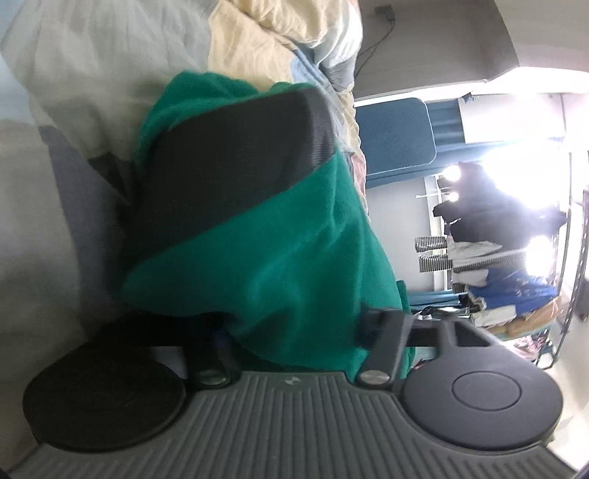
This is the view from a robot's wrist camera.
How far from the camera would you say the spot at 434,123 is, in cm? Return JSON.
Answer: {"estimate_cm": 188.5}
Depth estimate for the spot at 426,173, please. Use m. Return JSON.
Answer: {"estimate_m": 2.045}
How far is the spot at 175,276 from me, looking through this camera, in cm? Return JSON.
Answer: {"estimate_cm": 7.4}
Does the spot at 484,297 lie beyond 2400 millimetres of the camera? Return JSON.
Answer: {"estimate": false}
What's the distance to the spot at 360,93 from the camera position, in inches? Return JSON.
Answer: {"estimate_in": 50.2}
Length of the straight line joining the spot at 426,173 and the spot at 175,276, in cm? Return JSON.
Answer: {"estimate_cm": 230.9}
